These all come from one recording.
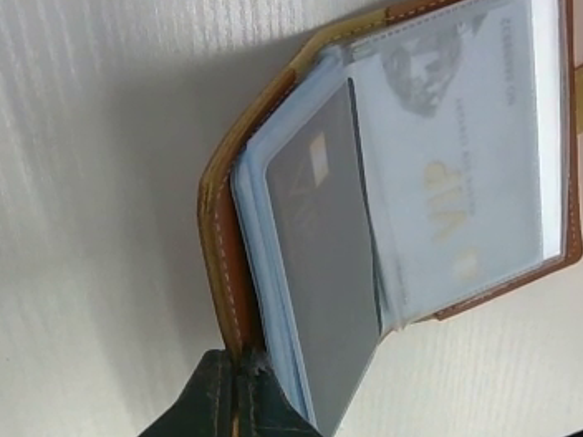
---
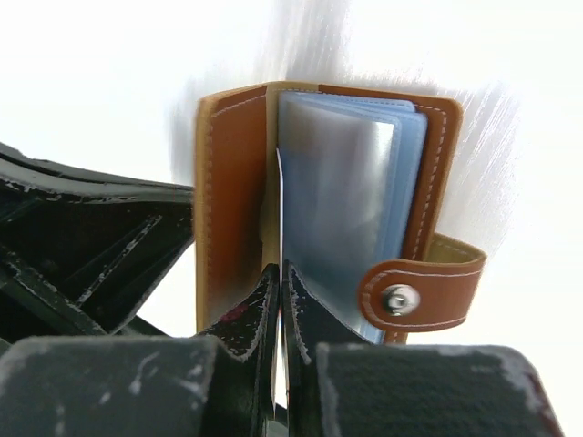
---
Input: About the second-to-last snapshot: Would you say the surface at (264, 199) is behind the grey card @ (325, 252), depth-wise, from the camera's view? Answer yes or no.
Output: No.
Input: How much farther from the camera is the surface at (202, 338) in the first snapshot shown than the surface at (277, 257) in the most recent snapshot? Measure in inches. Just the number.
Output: 1.6
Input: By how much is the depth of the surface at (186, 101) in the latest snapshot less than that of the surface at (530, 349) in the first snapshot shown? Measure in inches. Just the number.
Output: 3.5
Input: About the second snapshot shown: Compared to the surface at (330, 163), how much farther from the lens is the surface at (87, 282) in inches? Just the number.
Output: 0.9
